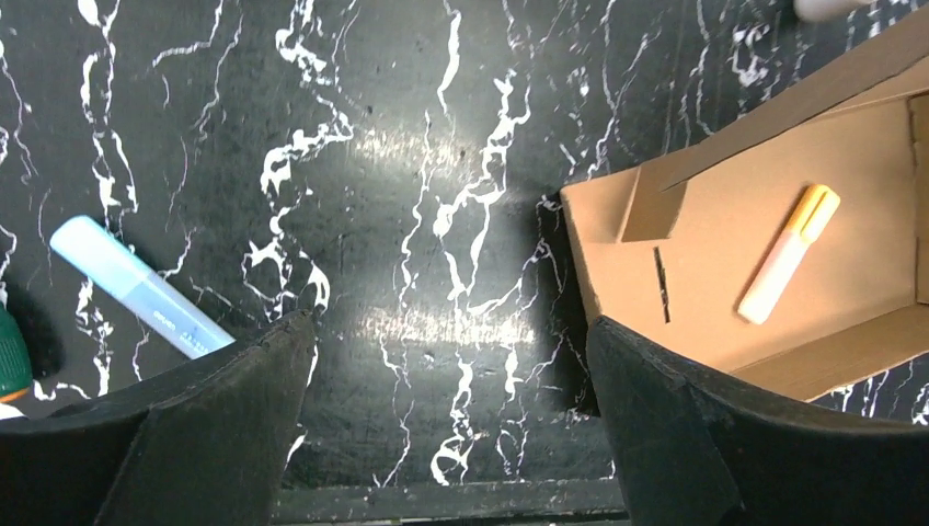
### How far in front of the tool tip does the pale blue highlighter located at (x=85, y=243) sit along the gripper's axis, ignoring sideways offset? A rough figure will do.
9 cm

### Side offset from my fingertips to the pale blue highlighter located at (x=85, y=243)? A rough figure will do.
left: 19 cm

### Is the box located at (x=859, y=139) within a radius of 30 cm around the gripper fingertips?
no

